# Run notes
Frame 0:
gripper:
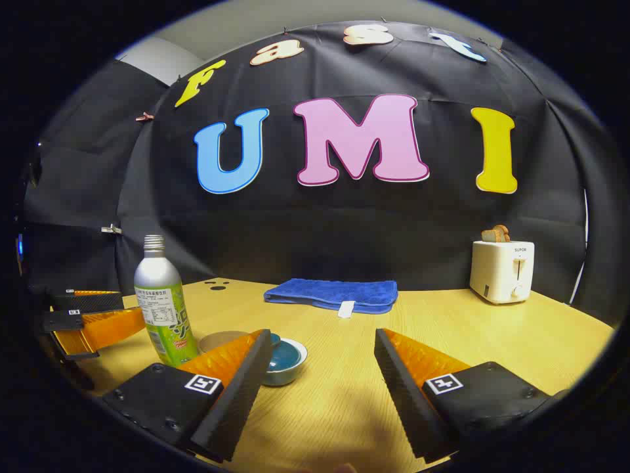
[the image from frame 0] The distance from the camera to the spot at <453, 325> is 285 mm.
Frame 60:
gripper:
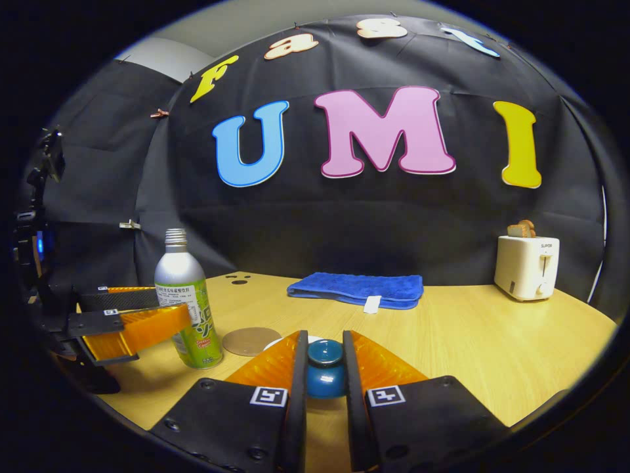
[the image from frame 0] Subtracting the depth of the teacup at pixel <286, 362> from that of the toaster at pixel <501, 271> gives 125 mm.
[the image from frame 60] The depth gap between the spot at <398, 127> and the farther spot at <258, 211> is 250 mm.
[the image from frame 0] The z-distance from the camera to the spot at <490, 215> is 417 mm.
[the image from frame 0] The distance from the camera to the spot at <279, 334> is 334 mm.
